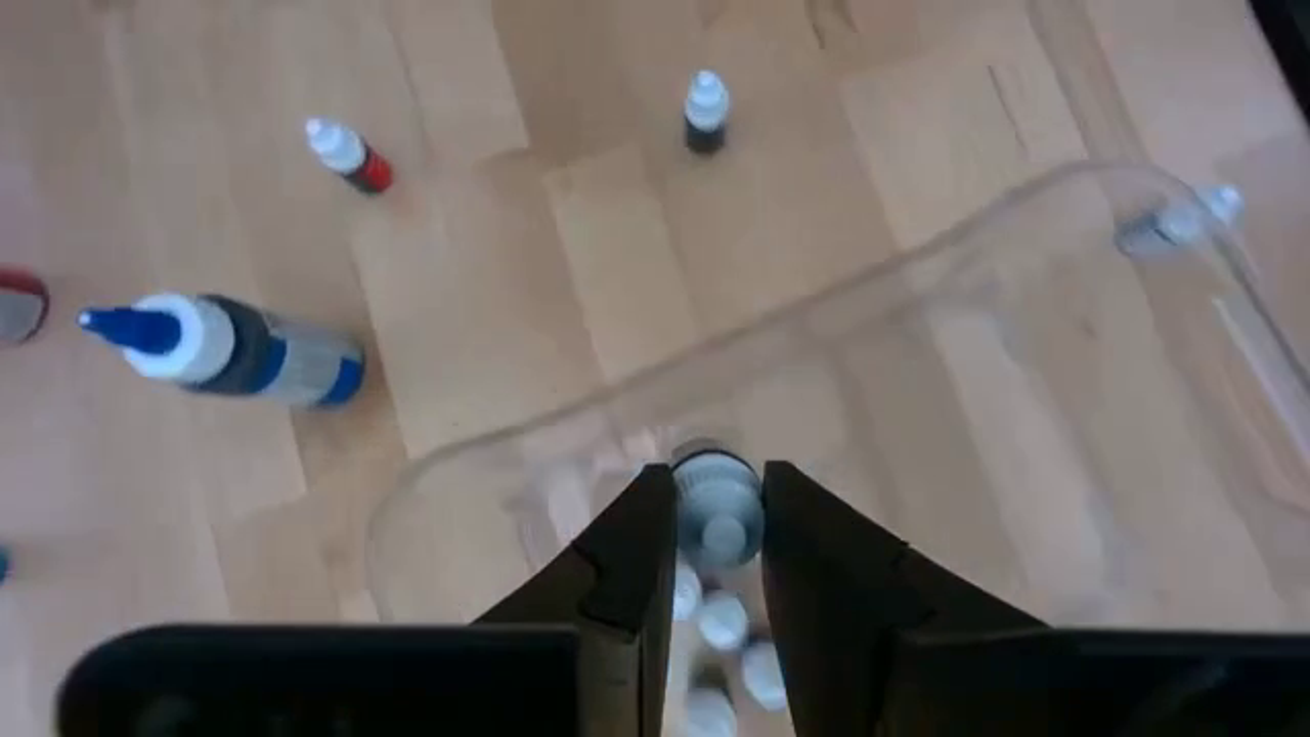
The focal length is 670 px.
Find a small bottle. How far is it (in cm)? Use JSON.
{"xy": [207, 344], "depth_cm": 22.0}
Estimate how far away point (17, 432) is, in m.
0.336
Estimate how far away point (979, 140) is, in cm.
33.1
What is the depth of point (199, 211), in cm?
35.2
